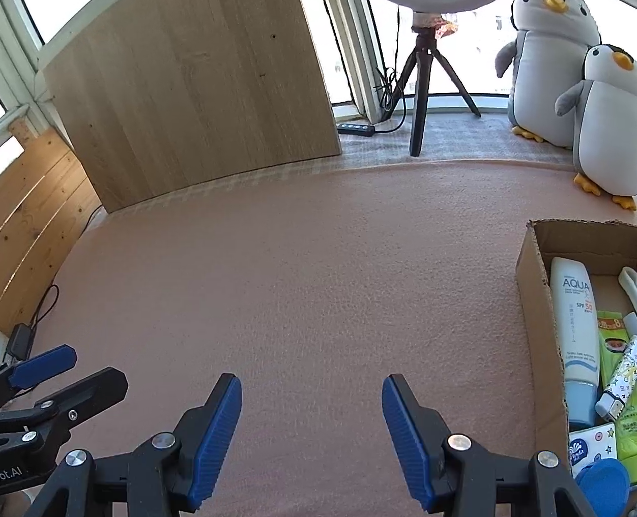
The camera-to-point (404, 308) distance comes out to 266 mm.
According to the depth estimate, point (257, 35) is 366 mm from the camera.
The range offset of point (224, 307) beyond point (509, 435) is 154 mm.
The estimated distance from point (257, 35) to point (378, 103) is 234 mm.
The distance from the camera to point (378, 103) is 495 mm.
